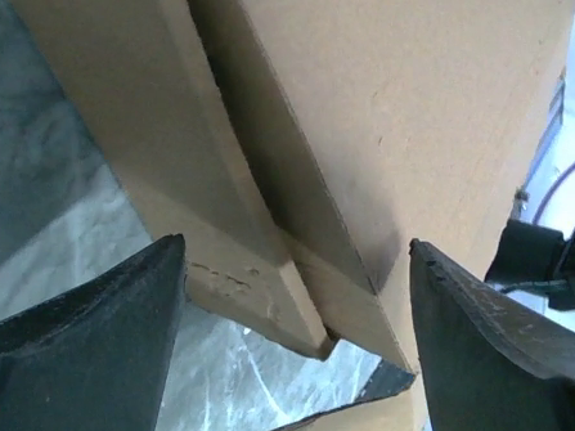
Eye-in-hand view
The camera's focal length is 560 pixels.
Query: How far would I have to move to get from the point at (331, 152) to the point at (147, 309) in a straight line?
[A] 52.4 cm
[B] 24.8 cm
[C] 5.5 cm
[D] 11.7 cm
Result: C
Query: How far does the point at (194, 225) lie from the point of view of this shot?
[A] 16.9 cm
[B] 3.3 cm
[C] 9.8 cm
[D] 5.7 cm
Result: A
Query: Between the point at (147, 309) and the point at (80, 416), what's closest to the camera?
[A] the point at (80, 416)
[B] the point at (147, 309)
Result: A
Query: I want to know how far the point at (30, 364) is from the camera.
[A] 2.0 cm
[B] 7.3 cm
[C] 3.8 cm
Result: B
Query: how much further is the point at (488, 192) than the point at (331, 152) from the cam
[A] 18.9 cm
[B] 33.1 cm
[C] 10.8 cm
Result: C
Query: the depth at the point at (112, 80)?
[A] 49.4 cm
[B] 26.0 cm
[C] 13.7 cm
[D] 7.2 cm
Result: C
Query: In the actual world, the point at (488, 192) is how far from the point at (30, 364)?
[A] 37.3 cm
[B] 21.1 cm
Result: B
